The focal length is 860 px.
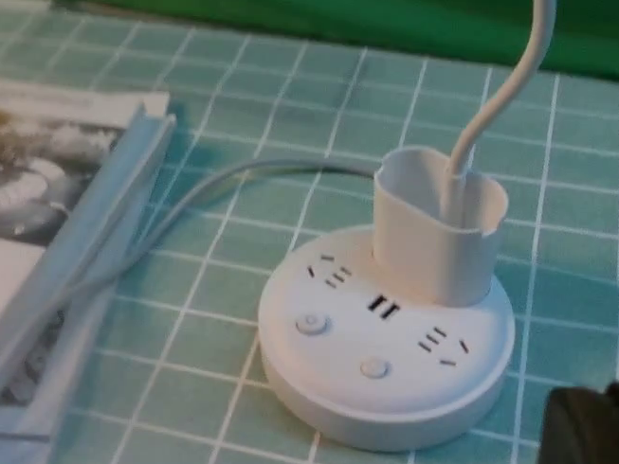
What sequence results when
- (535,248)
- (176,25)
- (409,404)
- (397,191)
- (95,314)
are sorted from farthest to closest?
(176,25), (535,248), (95,314), (397,191), (409,404)

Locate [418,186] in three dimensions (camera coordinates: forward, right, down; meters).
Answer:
(0.448, 0.056, -0.024)

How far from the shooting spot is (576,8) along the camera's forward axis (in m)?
0.609

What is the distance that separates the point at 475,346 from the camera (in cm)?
43.4

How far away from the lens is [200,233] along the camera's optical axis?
53.2cm

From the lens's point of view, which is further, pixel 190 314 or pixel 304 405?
pixel 190 314

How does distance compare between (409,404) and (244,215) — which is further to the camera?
(244,215)

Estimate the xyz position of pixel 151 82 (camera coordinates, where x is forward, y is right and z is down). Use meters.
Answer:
(0.640, -0.119, -0.112)

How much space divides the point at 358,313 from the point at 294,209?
118mm

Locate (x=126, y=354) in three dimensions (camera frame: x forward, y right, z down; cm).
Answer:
(47.0, -10.1, 6.8)

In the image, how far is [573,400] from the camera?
115 mm

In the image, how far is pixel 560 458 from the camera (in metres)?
0.113

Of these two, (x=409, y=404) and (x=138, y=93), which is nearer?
(x=409, y=404)

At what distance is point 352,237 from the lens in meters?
0.486

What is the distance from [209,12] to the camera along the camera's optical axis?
687mm

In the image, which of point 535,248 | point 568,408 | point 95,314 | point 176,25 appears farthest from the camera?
point 176,25

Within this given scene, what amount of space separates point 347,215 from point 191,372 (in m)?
0.146

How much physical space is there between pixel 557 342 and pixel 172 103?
316 millimetres

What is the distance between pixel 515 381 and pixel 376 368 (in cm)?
8.2

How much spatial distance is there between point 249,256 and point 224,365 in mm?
80

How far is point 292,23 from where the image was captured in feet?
2.198

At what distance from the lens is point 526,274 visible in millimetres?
505
